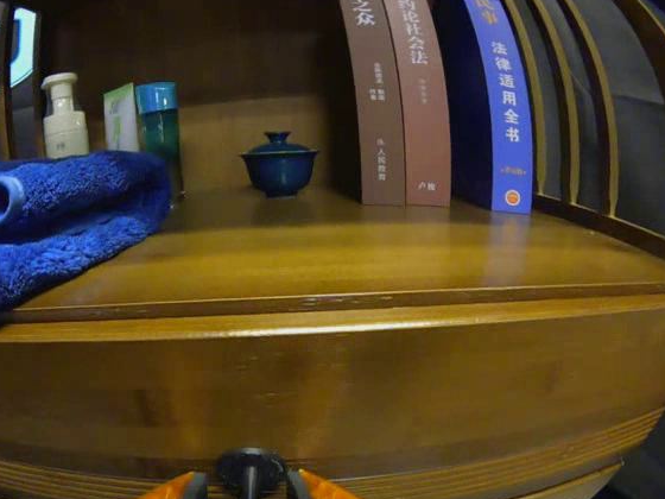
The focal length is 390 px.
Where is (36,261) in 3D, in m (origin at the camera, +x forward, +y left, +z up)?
(0.120, 0.114, 0.000)

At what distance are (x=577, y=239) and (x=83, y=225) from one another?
11.55 inches

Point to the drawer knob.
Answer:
(248, 496)

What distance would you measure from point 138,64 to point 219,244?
0.376 metres

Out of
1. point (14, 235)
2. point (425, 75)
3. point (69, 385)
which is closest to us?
point (69, 385)

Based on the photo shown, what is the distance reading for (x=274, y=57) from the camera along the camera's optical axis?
41.3 centimetres

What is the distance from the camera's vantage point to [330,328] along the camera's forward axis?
0.355ft

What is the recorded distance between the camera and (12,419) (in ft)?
0.333

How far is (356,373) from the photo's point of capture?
0.115 m

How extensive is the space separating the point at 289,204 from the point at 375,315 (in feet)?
0.694

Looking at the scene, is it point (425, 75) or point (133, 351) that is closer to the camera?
point (133, 351)

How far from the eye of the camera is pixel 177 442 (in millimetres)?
114

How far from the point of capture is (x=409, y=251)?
17.4cm

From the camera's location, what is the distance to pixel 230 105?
42.3 cm

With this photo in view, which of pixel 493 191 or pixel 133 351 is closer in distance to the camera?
pixel 133 351

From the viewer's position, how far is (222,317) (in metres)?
0.115

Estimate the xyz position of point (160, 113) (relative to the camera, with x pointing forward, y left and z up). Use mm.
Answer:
(313, 146, 151)

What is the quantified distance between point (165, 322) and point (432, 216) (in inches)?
8.05
